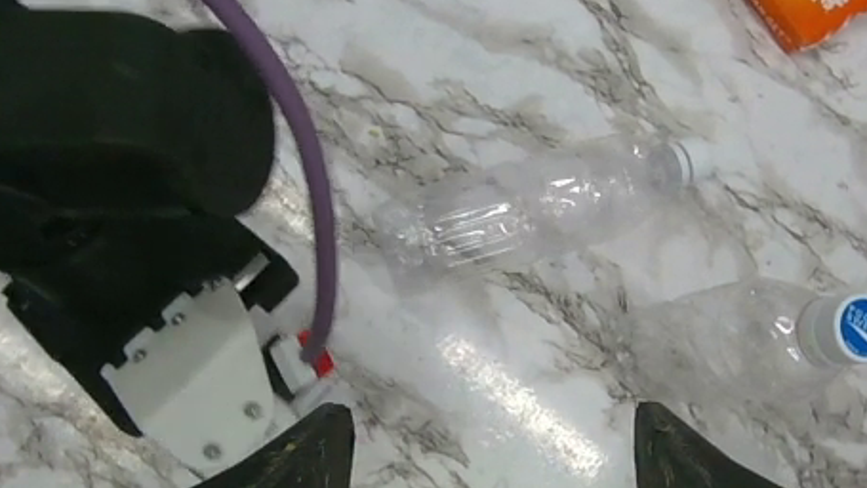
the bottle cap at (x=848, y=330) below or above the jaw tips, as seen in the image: above
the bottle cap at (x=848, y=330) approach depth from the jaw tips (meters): 0.113
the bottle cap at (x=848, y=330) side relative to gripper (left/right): right
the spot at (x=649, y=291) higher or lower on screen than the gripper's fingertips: higher
